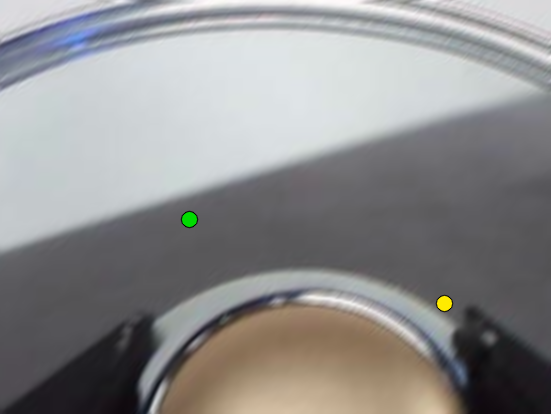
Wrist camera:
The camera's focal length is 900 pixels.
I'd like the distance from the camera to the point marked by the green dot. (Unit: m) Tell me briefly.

Approximately 0.849 metres.

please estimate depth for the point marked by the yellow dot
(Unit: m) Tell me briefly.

Maybe 0.691 metres.

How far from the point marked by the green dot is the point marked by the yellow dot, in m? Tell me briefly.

Best guess: 0.269 metres.

